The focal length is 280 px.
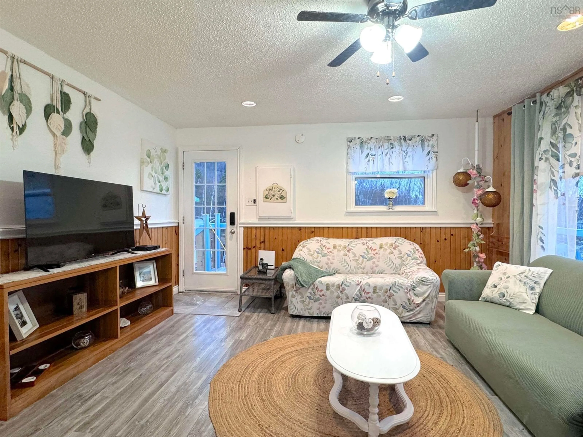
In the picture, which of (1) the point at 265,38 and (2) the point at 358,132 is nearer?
(1) the point at 265,38

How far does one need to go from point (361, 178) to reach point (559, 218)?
206 centimetres

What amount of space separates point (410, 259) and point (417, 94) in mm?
1844

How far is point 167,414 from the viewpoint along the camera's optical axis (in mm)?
1613

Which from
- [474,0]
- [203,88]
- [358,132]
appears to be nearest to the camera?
[474,0]

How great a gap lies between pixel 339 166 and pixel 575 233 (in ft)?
8.16

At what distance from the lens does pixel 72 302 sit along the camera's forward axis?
2158 millimetres

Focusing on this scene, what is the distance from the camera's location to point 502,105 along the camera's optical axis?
319 centimetres

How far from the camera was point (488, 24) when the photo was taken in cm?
182

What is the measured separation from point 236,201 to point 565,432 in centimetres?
365

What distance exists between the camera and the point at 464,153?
12.0ft

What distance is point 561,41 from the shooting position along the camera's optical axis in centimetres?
200

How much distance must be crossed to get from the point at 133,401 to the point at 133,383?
0.20 meters

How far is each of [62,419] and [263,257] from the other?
2.52 metres

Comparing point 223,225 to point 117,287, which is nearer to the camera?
point 117,287

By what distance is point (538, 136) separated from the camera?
2760mm

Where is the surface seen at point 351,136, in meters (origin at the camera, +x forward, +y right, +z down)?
(3.84, 0.83, -1.14)

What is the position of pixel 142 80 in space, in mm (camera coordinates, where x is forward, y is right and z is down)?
(2621, -1414, -1304)

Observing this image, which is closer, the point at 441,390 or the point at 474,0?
the point at 474,0

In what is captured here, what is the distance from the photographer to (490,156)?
3.62m

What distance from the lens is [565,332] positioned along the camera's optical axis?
1.75 metres

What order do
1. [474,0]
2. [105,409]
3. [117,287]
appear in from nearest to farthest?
1. [474,0]
2. [105,409]
3. [117,287]

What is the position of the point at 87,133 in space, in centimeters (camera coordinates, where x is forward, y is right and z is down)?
(258, -190, -79)
